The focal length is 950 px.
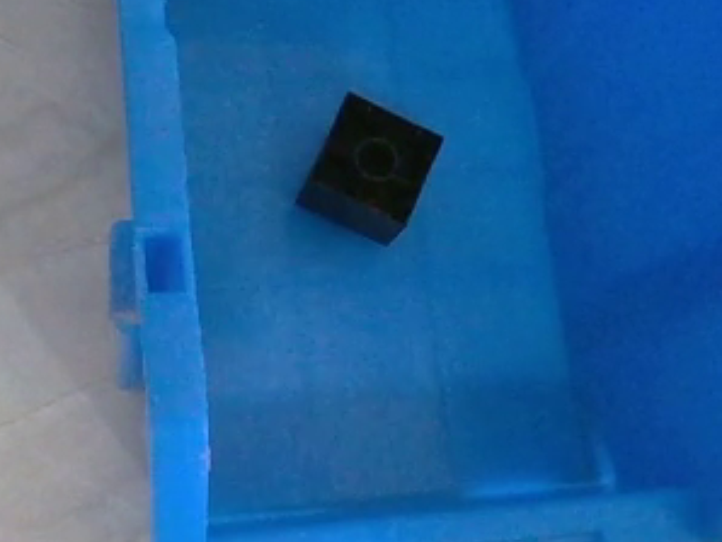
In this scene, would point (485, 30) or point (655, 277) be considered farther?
point (485, 30)

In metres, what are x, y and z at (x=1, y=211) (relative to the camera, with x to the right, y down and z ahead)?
(-0.109, -0.019, 0.280)

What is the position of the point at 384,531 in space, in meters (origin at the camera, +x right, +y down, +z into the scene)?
(0.006, 0.063, 0.229)

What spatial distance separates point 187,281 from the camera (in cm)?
17.7

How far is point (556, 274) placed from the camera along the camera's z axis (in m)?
0.317

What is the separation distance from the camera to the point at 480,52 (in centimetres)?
33.4

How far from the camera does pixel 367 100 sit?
0.293 meters

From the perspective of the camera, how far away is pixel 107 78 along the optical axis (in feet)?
0.986

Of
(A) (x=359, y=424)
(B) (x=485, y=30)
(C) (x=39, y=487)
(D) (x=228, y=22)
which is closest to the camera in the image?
(C) (x=39, y=487)

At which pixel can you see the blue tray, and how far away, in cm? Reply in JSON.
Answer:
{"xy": [161, 371], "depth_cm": 17.1}

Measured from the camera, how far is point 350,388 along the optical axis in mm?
291

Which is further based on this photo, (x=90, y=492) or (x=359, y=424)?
(x=359, y=424)

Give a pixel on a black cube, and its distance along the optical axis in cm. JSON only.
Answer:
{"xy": [371, 165], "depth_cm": 29.0}

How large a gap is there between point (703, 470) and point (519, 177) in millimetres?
115

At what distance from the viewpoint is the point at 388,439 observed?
29.0 centimetres

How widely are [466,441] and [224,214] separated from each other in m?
0.102

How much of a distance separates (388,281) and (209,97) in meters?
0.081

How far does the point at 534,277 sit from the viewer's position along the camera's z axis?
1.039 ft

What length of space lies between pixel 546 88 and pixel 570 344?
8.2 cm
